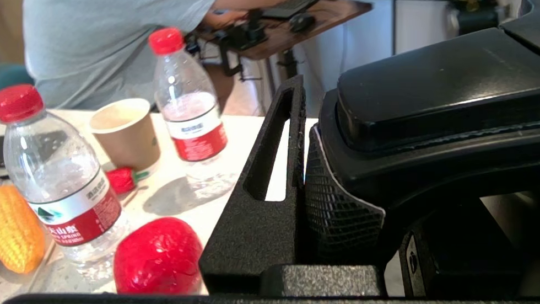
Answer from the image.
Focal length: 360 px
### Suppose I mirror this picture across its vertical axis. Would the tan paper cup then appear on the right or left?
right

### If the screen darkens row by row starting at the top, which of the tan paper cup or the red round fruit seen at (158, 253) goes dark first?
the tan paper cup

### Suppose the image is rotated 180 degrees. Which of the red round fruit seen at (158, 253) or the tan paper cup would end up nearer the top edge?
the red round fruit

